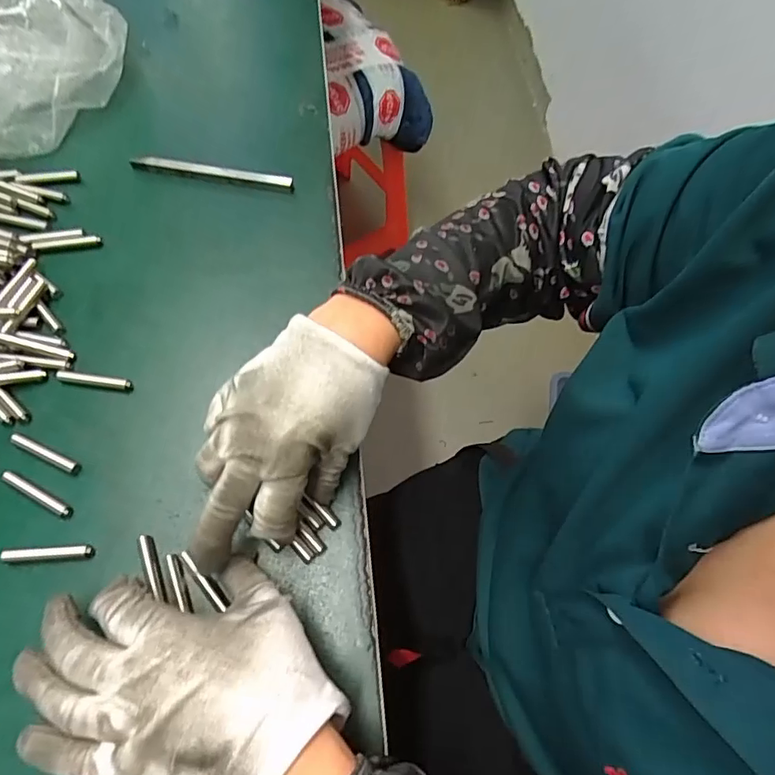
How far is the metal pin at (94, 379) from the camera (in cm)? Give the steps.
Opposite edges: (55, 375), (133, 386)
Physical size parallel to the image plane ~ 5.3 cm
Apparent size = sqrt((133 - 55)**2 + (386 - 375)**2) = 79 px
Focal length ~ 510 px
Depth = focal length * physical size / apparent size = 510 * 5.3 / 79 = 34.2 cm
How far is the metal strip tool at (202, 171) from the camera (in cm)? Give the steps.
Opposite edges: (130, 159), (293, 184)
Physical size parallel to the image plane ~ 13.6 cm
Apparent size = sqrt((293 - 130)**2 + (184 - 159)**2) = 165 px
Depth = focal length * physical size / apparent size = 510 * 13.6 / 165 = 42.0 cm
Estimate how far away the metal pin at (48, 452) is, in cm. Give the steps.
Opposite edges: (10, 435), (79, 471)
Physical size parallel to the image plane ~ 4.9 cm
Apparent size = sqrt((79 - 10)**2 + (471 - 435)**2) = 78 px
Depth = focal length * physical size / apparent size = 510 * 4.9 / 78 = 32.0 cm
